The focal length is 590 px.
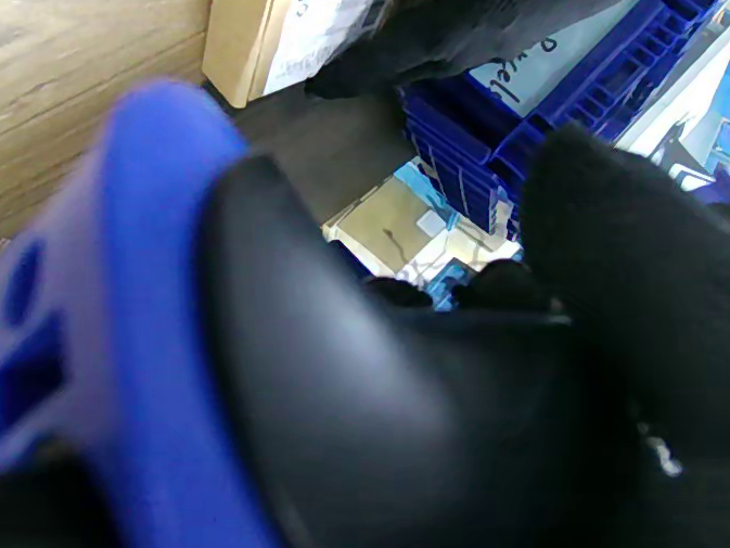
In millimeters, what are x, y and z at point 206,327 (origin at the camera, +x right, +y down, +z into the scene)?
(-14, 5, 51)

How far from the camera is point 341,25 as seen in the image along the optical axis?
293 mm

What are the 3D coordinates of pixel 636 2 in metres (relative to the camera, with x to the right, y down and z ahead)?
(0.181, -0.182, 0.399)

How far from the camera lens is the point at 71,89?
0.762 ft

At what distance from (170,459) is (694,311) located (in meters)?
0.055

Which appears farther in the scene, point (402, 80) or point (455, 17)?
point (402, 80)

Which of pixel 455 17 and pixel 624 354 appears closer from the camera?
pixel 624 354

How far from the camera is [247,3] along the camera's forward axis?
0.809ft

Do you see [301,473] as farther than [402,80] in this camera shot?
No

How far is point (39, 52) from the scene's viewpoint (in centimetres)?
20.8

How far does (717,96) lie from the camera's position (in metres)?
0.853

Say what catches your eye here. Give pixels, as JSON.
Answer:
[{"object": "scanner", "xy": [151, 387]}]

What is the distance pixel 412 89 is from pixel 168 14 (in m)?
0.222

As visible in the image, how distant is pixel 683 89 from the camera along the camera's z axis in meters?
0.846

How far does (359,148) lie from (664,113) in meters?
0.499

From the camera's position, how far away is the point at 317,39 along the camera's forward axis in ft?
0.949

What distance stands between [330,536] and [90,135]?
0.257 m

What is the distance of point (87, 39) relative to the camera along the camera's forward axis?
220 mm
